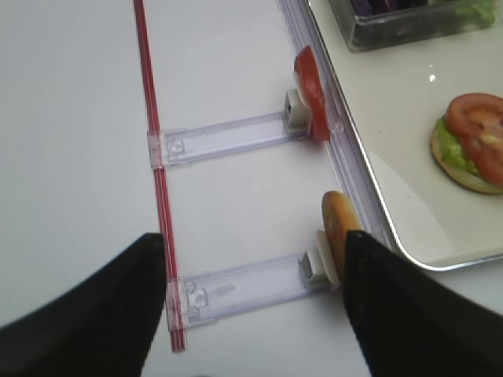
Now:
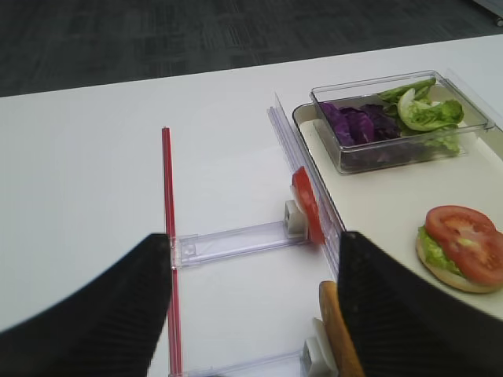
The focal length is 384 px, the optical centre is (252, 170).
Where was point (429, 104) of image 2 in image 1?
out of view
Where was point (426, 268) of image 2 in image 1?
[440, 167]
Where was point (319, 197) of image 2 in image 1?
[325, 84]
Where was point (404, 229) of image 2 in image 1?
[419, 120]
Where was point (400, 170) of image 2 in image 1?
[422, 45]
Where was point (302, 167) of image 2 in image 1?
[307, 47]
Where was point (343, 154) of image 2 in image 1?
[357, 26]
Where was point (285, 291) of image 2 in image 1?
[284, 192]
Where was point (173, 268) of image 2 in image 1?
[160, 167]
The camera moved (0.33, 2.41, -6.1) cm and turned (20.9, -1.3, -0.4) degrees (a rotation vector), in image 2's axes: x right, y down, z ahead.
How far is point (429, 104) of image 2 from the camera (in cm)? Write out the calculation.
In image 1: out of view, so can't triangulate
Depth ≈ 55.3 cm
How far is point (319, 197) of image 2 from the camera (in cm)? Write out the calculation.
In image 1: (325, 84)
Lens distortion: small
With the camera's turn undone = (325, 84) rotated by (-20.9, 1.3, 0.4) degrees = (333, 226)
Parallax in y = 226 - 197 = 29 px
Pixels from centre = 226 - 170 = 56 px
Depth = (focal length × move down - pixels from centre × move ahead) / parallax = (384 × 2.41 - 56 × (-6.1)) / 29 = (925.44 - (-341.6)) / 29 = 1267.04 / 29 = 43.7 cm
